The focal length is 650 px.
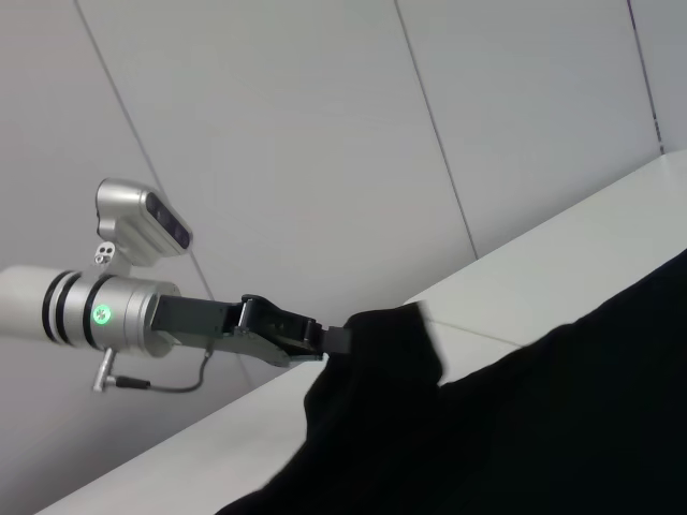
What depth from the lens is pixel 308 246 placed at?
889 mm

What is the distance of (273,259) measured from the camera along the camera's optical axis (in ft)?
2.861

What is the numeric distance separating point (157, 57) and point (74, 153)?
0.490 feet

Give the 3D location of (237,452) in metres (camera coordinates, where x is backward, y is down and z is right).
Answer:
(-0.666, 0.197, -0.114)

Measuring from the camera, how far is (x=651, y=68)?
1.057m

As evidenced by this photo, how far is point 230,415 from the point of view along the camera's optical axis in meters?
0.756

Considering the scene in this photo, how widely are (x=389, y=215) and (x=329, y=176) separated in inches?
4.27

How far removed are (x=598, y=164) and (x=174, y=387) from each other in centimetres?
74.7

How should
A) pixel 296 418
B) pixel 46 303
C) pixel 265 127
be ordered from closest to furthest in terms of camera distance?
pixel 46 303
pixel 296 418
pixel 265 127

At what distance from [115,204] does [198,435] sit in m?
0.332

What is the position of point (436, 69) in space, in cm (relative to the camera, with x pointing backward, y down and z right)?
(-92.6, -27.0, 12.3)

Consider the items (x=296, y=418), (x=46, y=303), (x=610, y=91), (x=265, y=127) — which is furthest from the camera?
(x=610, y=91)

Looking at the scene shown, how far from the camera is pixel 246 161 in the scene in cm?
83.8

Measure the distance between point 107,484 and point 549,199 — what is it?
75.2 cm

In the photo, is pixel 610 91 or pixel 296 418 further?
pixel 610 91

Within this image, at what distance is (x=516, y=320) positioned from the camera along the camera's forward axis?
722 millimetres

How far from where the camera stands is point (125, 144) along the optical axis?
2.548 feet

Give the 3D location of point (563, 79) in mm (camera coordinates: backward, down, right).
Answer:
(-1015, -278, 330)

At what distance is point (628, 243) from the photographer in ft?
2.681

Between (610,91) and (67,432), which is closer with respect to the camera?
(67,432)

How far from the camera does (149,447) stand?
2.723ft

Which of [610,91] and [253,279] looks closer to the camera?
[253,279]

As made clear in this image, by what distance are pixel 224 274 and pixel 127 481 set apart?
10.81 inches
